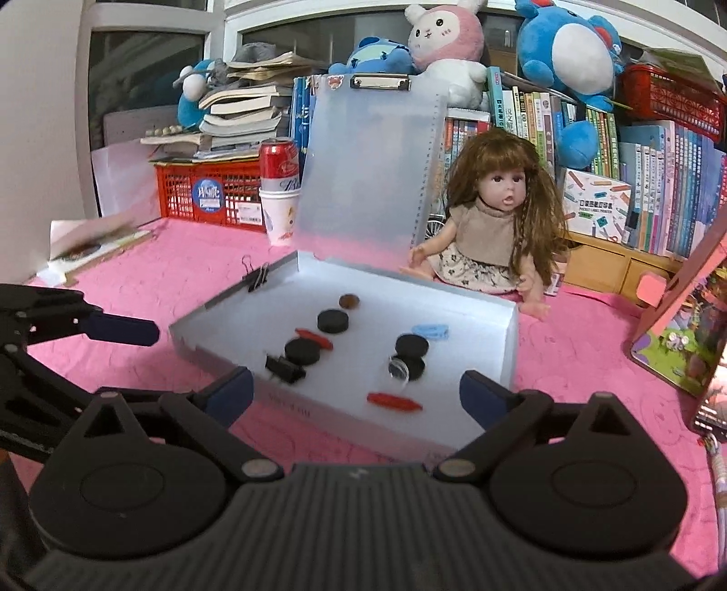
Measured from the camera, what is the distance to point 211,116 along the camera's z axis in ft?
1.88

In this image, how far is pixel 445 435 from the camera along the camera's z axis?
0.24 meters

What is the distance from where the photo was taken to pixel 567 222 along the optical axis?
17.57 inches

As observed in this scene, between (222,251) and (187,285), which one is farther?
(222,251)

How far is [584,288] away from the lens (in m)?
0.46

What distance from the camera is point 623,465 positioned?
4.5cm

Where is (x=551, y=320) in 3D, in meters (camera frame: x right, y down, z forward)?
(0.250, 0.040, 0.391)

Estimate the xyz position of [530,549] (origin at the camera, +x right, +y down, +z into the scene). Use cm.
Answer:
(2.5, 3.8, 3.4)

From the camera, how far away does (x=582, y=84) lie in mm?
394

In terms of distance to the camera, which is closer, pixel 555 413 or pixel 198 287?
pixel 555 413

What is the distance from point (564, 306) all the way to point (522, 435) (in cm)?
44.4

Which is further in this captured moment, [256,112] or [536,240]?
[256,112]

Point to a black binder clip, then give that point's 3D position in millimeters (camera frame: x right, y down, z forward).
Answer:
(284, 366), at (-64, 66, 280)

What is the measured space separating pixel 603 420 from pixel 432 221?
434 millimetres

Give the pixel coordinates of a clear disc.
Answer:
(399,367)

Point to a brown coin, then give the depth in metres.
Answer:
(349, 300), 0.389 metres

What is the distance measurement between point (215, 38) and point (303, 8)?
28.2 centimetres

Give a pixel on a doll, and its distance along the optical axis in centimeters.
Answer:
[495,227], 42.6 centimeters

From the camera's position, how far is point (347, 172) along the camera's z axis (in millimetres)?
515

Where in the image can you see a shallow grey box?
(318, 409)

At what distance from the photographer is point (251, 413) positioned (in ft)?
0.82

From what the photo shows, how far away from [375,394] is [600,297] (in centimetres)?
41.2
